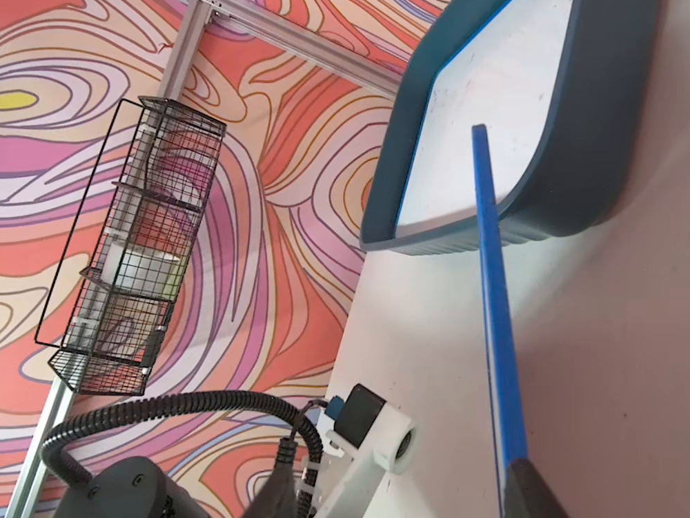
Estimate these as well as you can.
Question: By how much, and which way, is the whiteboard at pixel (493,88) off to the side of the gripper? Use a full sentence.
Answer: The side-to-side move that centers the gripper on the whiteboard at pixel (493,88) is 77 millimeters right.

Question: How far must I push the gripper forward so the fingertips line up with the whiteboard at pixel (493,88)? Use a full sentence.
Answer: Moving straight along its axis, the tool tip reaches the level of the whiteboard at pixel (493,88) after 375 millimeters.

